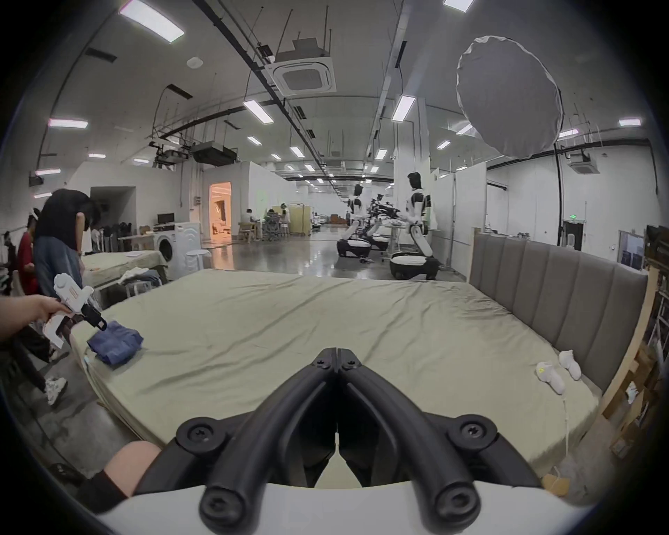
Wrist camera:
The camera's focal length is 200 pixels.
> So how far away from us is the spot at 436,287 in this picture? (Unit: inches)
42.8 inches
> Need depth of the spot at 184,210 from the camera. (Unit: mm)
6326 millimeters
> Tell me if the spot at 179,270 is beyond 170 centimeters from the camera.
yes
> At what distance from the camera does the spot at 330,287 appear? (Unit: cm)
107.0 centimeters
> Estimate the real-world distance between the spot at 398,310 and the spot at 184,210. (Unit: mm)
8774 millimeters
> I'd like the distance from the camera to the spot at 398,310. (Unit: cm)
79.4 centimeters
